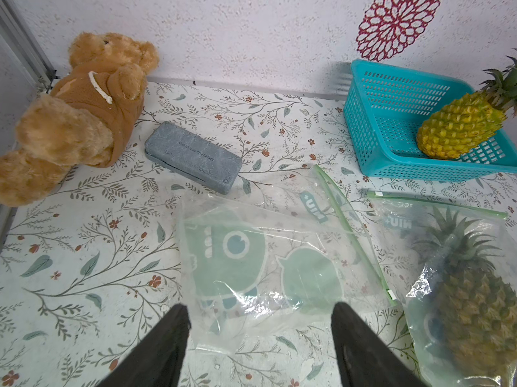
Query: Rotate this picture by 180°. Which side is the pineapple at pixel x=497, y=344 on relative to the green zip strip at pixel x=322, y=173, left or right?
Result: left
Query: On a centred gripper, which side is a bumper pad against the pineapple least needed, left or right?
Result: left
Query: Relative to the green zip strip, does the gripper go toward or away from it when sliding slightly right in the camera's view?
Result: toward
Query: Under the convention that brightness falls off with distance from the lens in a depth image, which object shows up more brightly, the pineapple or the green zip strip?
Result: the pineapple
